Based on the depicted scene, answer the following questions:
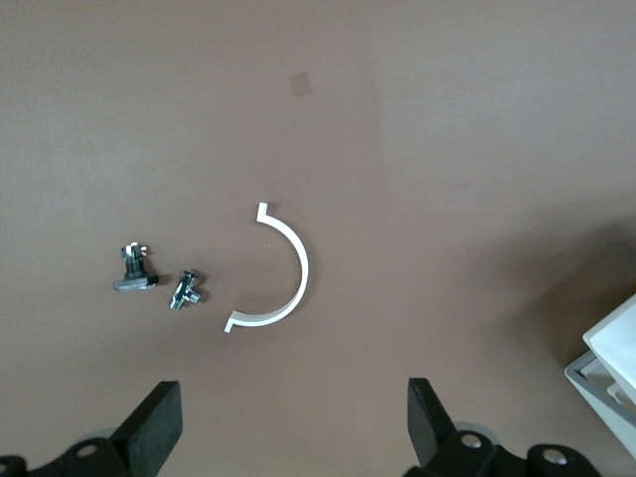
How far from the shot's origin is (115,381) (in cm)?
59.2

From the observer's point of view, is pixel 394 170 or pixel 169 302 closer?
pixel 394 170

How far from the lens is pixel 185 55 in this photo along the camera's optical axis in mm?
510

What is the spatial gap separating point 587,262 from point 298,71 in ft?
1.598

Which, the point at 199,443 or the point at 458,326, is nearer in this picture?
the point at 458,326

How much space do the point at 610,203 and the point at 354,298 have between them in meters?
0.382

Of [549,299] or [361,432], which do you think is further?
[361,432]

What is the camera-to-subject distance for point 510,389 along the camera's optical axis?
582 millimetres

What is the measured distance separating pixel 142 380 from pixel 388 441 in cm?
39.4

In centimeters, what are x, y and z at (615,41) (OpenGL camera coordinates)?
(38.2, 26.2, -49.7)

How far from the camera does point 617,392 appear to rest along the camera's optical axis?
0.511 m

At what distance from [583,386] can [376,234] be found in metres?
0.359

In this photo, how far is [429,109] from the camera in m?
0.517

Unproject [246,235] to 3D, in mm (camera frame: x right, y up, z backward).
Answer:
(-106, 11, -550)

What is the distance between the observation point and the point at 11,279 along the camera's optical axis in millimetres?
567

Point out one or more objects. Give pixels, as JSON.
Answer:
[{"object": "cabinet", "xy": [610, 373]}]

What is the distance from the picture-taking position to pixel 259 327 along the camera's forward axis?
573mm

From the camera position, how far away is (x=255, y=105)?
0.520m
